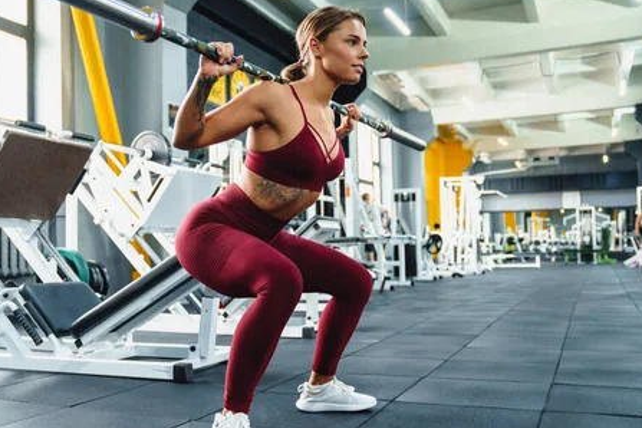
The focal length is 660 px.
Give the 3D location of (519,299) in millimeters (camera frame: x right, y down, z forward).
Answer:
(1811, 785, 6169)

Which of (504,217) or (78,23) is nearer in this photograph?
(78,23)

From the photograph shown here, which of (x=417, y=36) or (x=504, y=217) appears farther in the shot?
(x=504, y=217)

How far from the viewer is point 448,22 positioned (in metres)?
9.71

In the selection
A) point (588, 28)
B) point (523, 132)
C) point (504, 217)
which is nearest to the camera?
point (588, 28)

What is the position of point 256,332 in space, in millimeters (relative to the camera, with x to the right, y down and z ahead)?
(-145, 266, 1475)

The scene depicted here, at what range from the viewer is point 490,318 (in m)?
4.58

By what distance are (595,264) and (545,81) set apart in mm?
4990

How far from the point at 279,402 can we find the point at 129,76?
4.87 m

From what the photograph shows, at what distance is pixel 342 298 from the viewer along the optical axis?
6.08ft

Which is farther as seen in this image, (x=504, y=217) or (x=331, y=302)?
(x=504, y=217)

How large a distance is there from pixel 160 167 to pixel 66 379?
185 centimetres

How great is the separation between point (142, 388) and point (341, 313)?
0.91 metres

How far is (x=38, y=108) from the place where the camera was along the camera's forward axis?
5648mm

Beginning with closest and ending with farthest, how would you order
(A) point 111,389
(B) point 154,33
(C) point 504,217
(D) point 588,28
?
(B) point 154,33, (A) point 111,389, (D) point 588,28, (C) point 504,217

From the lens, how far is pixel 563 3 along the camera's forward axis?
9.15 m

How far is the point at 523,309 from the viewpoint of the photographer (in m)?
5.18

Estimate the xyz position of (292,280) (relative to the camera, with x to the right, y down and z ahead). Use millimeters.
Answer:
(-65, 150, 1479)

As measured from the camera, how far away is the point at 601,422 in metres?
1.83

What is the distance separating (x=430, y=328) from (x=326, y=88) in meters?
2.64

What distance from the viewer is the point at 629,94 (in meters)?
13.0

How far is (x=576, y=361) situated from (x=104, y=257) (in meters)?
4.32

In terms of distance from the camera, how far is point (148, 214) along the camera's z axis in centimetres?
388
